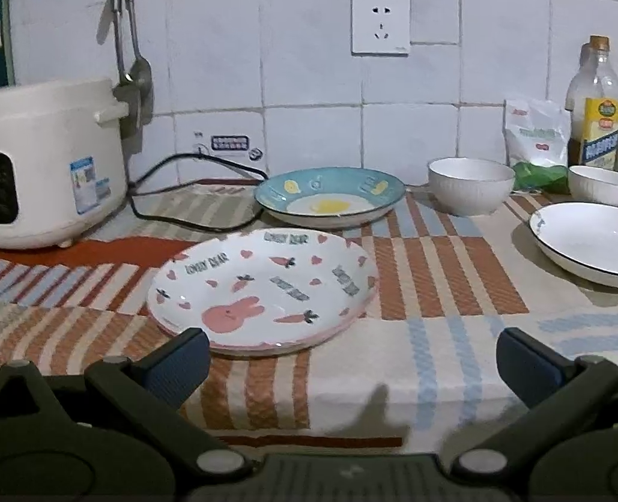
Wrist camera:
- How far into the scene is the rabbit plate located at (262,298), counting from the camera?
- 39.8 centimeters
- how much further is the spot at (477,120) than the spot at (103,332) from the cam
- 28.2 centimeters
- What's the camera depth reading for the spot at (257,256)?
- 45.6 centimeters
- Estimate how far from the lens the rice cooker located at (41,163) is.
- 45.3 centimeters
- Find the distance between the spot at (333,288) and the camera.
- 40.2 centimeters
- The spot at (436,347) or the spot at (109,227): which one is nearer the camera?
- the spot at (436,347)
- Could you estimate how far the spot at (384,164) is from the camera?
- 68.5 centimeters
